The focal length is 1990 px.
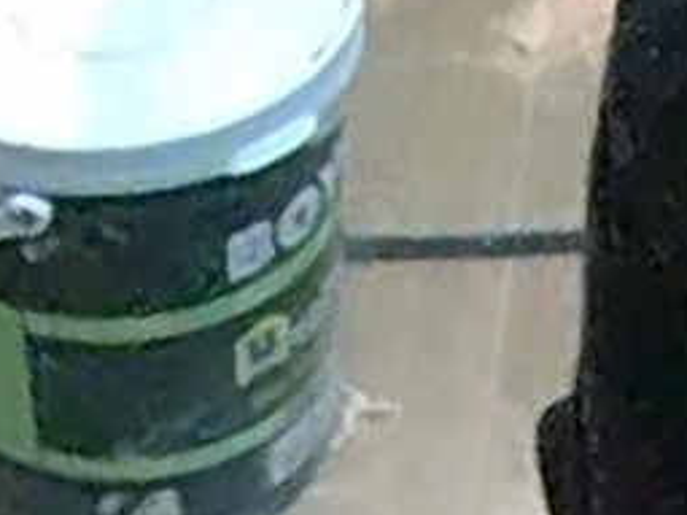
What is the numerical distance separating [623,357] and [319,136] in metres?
0.316

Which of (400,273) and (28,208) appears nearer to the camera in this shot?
(28,208)

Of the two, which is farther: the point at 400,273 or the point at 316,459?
the point at 400,273

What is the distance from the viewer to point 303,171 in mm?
671

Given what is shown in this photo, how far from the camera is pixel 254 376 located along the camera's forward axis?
713 millimetres

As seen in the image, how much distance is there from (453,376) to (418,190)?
0.135 meters

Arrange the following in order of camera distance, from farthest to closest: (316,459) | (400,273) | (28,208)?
(400,273) → (316,459) → (28,208)

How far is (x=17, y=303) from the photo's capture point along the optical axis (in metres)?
0.657

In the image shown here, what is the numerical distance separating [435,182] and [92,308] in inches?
12.82

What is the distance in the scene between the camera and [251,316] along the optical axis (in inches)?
27.31

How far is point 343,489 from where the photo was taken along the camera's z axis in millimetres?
783

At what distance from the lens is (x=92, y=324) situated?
673 mm

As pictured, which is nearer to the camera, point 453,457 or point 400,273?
point 453,457

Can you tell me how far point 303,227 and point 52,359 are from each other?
0.321 ft

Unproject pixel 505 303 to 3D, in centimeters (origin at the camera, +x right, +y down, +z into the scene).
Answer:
(6.8, 1.9, 86.2)

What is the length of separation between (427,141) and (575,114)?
71 mm

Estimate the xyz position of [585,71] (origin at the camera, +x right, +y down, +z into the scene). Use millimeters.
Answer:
(117, -91, 986)

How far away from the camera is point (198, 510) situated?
75.1 centimetres

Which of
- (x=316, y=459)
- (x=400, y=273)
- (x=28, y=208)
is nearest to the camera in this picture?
(x=28, y=208)

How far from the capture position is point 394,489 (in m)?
0.784

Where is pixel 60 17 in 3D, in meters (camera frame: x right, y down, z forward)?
(-0.095, -0.081, 0.668)

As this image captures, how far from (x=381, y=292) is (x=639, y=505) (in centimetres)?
53.3

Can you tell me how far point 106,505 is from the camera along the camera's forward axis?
73.9 centimetres
